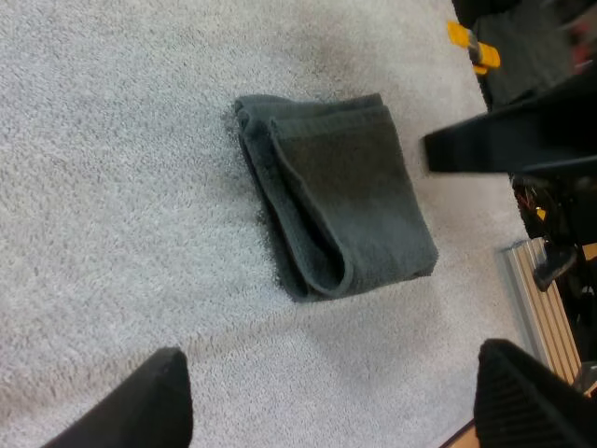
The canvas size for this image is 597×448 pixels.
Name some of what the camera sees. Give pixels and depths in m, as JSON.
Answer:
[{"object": "folded grey-green towel", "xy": [340, 200], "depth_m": 0.401}]

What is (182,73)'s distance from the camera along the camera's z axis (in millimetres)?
354

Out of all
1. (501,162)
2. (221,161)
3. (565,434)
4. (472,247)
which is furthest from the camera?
(472,247)

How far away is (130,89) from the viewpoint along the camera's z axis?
1.065ft

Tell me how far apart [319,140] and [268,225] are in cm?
7.8

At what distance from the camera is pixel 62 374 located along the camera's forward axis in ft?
0.851

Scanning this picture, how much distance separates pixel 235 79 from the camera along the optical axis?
0.385 metres

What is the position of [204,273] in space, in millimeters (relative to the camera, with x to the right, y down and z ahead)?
(-60, 23, 326)

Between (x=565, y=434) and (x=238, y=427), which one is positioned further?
(x=238, y=427)

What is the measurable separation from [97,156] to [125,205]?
29 mm

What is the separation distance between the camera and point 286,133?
38.5 centimetres

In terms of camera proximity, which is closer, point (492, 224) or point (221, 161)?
point (221, 161)

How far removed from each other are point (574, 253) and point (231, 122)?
42.4cm

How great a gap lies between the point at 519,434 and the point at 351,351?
0.313 meters

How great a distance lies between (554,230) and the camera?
1277 millimetres

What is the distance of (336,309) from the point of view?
396 millimetres

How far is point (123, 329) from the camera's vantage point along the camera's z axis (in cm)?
28.5

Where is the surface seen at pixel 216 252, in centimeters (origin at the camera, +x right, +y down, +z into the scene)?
(-5.5, 1.1, 33.6)
